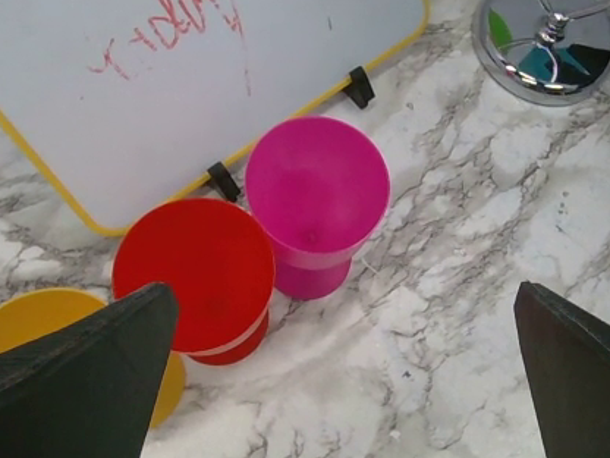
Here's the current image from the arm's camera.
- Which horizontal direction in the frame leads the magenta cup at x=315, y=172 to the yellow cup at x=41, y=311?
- left
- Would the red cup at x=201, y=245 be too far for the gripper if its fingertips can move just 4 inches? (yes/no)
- yes
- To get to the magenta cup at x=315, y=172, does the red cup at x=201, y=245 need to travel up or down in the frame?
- up
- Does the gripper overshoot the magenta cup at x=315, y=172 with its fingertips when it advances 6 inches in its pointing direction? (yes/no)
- no
